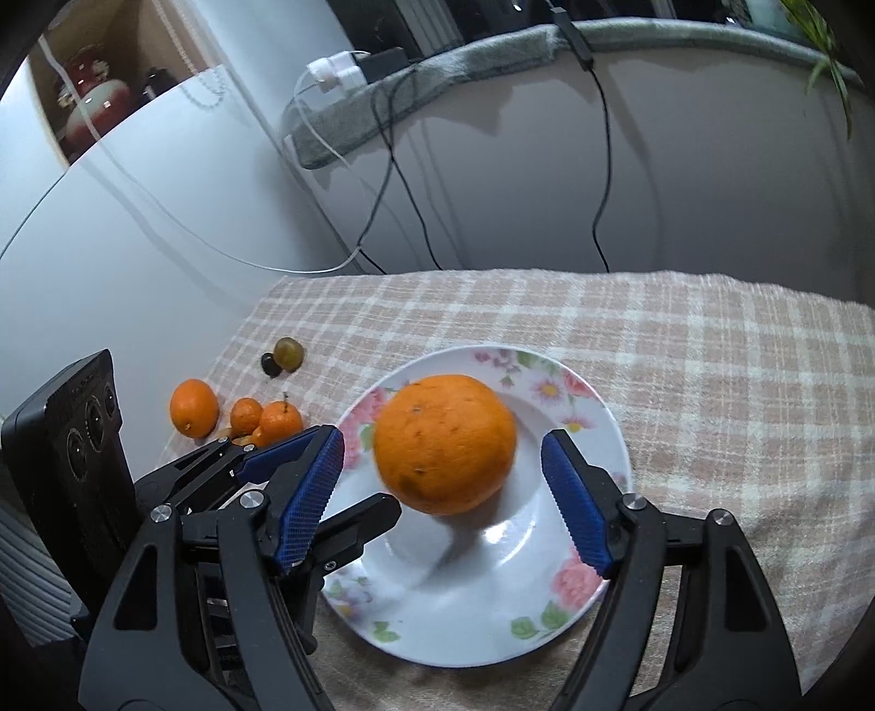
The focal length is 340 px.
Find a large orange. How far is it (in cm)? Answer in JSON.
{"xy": [446, 443], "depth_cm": 13.9}
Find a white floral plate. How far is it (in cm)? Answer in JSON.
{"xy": [492, 590], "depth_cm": 13.3}
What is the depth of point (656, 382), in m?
0.176
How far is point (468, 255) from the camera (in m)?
0.520
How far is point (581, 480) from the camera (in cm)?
8.2
